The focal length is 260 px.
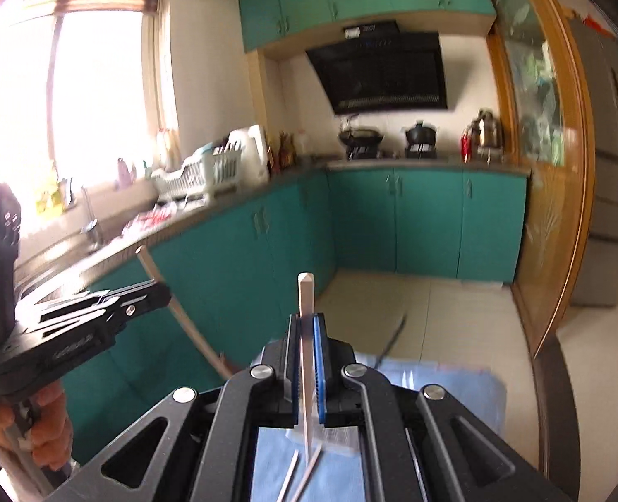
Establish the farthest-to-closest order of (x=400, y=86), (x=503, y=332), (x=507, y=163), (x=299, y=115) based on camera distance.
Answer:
1. (x=299, y=115)
2. (x=400, y=86)
3. (x=507, y=163)
4. (x=503, y=332)

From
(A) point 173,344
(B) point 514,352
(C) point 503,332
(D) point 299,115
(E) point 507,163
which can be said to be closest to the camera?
(A) point 173,344

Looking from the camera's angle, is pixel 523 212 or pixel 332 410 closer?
pixel 332 410

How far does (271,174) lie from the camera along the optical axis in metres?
1.32

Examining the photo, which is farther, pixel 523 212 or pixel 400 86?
pixel 400 86

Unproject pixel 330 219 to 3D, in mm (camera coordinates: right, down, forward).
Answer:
(138, -202, 1645)

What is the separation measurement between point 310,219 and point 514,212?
1223 millimetres

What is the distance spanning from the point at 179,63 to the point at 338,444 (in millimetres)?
1735

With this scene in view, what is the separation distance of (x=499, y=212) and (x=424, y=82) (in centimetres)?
97.4

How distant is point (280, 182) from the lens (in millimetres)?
1127

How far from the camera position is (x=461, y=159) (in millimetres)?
1316

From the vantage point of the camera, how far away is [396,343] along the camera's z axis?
1136 millimetres

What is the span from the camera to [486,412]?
0.30m

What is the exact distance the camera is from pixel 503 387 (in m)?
0.34

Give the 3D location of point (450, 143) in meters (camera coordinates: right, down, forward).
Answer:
(1.028, -0.789, 1.532)

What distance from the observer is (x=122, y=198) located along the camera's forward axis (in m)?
0.92

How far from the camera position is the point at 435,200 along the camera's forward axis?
4.347ft

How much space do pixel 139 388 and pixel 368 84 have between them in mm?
2027

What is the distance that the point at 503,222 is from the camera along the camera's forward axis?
116.4cm

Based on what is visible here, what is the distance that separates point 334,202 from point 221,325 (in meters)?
1.08

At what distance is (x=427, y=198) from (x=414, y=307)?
638mm

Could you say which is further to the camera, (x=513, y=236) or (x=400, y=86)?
(x=400, y=86)

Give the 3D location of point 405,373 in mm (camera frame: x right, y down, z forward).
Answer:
(191, 240, 435)
